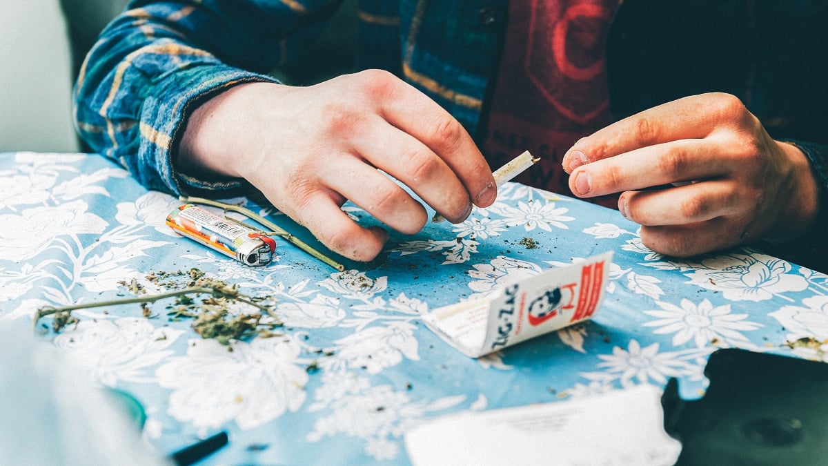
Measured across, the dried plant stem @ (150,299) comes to 3 millimeters.
